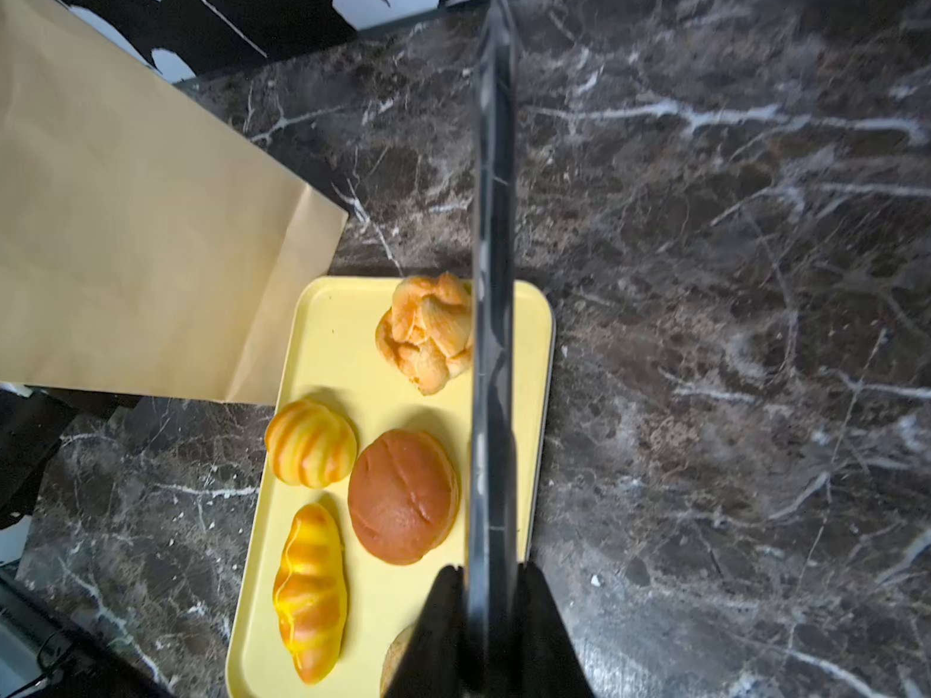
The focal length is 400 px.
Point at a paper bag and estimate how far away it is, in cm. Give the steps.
Pixel: (124, 245)
Endpoints: (111, 390), (138, 64)
Size in the image = sqrt((138 - 111)**2 + (390 - 64)**2) = 327 px
Actual size ~ 22.3 cm
Distance = focal length * actual size / size in the image = 400 * 22.3 / 327 = 27.3 cm
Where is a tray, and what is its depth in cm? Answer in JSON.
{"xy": [337, 371], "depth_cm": 39.2}
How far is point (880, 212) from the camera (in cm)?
25.0
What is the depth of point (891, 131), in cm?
25.4
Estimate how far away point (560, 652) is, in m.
0.065
